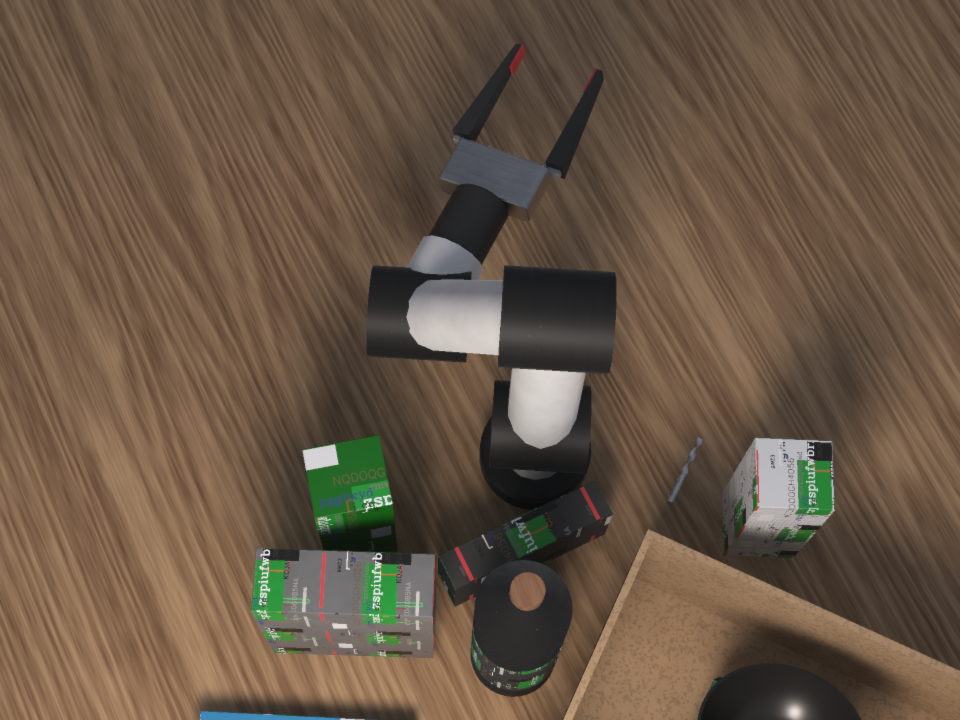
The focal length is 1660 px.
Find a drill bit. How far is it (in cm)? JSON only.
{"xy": [683, 473], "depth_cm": 177.0}
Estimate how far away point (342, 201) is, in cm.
187.9
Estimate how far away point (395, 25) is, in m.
1.958
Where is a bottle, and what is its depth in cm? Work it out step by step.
Location: (519, 627)
Edges: (473, 623), (566, 633)
Span in pixels = sqrt((566 - 473)**2 + (633 - 623)**2) = 94 px
Physical span ~ 8.3 cm
Distance = focal length * physical span / span in pixels = 1660 * 8.3 / 94 = 146.6 cm
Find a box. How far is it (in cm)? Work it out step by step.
Location: (351, 496)
Edges: (313, 506), (390, 493)
Span in pixels = sqrt((390 - 313)**2 + (506 - 493)**2) = 78 px
Physical span ~ 7.1 cm
Distance = focal length * physical span / span in pixels = 1660 * 7.1 / 78 = 151.1 cm
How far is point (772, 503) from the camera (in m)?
1.564
